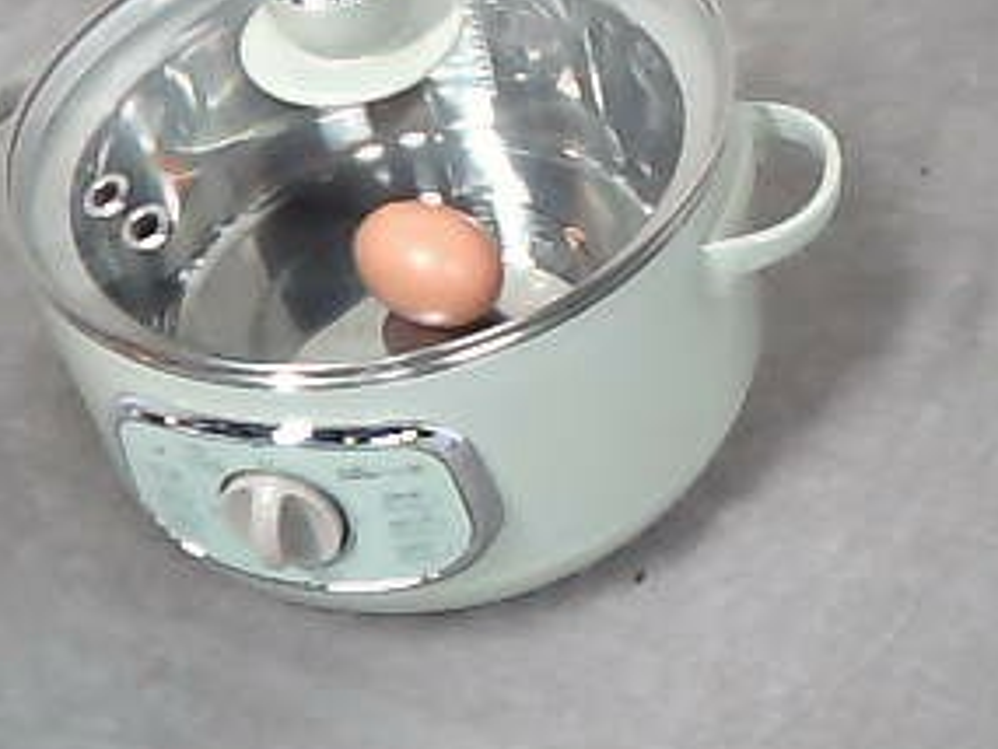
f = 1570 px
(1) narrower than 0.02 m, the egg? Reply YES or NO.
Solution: NO.
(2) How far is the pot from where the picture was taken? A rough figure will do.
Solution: 0.56 m.
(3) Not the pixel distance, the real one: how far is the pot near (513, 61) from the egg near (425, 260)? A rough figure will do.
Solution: 0.09 m.
